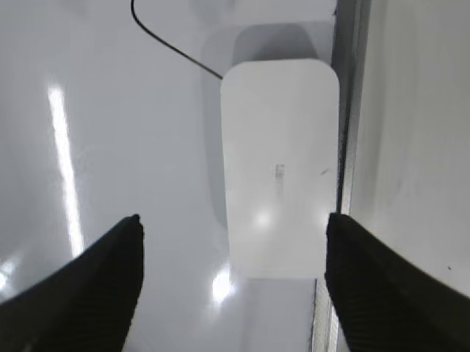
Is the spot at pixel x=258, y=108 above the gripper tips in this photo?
Yes.
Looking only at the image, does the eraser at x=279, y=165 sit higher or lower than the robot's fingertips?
In the image, the eraser at x=279, y=165 appears higher than the robot's fingertips.
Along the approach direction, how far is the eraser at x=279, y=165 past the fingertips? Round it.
Something like 8 centimetres.
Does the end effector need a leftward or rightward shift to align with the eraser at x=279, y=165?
Right, that's it.
